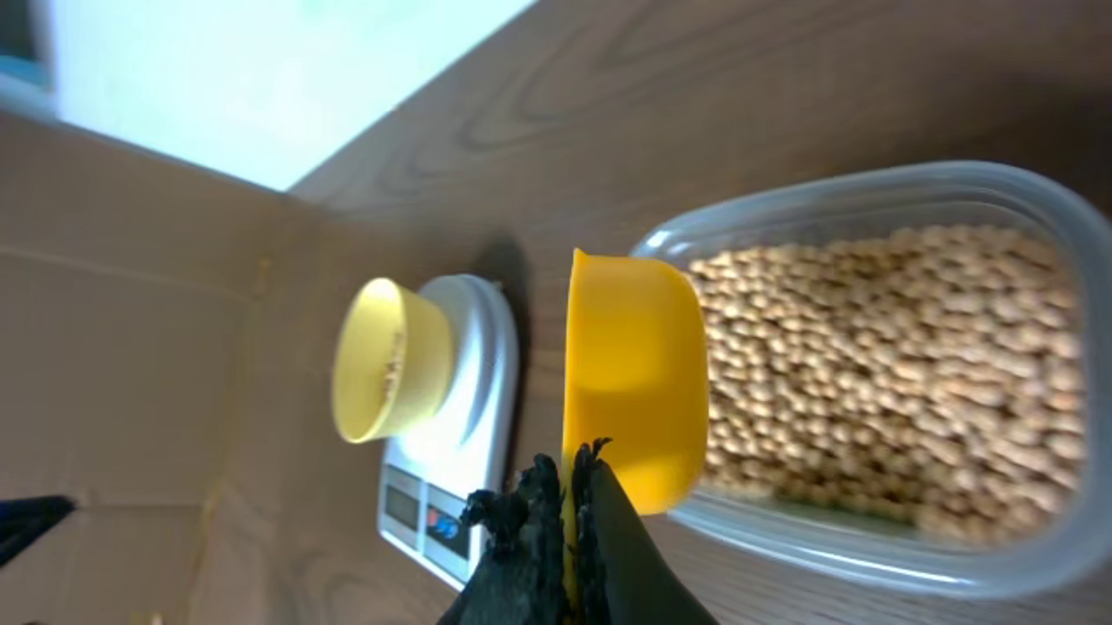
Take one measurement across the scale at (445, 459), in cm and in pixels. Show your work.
Real size ≈ 21.8 cm
Opposite edges: (422, 565), (484, 280)
Size in pixels = sqrt((484 - 422)^2 + (565 - 280)^2) = 292 px
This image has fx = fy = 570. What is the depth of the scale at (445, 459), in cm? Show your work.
Depth = focal length * real size / size in pixels = 570 * 21.8 / 292 = 42.6 cm
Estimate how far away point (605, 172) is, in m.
0.38
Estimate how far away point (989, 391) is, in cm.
15.9
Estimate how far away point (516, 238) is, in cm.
44.4
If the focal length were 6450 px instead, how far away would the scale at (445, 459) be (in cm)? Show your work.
Depth = focal length * real size / size in pixels = 6450 * 21.8 / 292 = 481.5 cm
